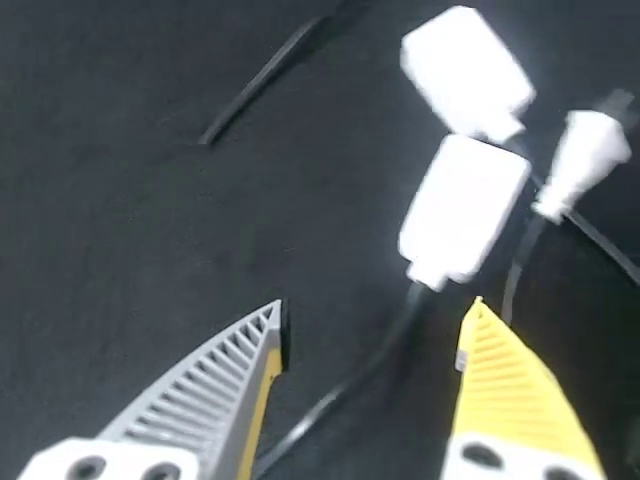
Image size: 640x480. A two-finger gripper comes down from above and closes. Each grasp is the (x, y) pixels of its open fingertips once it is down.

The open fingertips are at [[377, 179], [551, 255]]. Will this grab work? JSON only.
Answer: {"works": true}

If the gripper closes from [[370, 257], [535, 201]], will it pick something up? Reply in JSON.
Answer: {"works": false, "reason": "blocked"}

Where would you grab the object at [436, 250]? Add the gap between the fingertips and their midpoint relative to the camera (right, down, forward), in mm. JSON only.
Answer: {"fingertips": [[392, 194], [523, 252]], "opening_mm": 54, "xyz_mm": [57, -5, 179]}

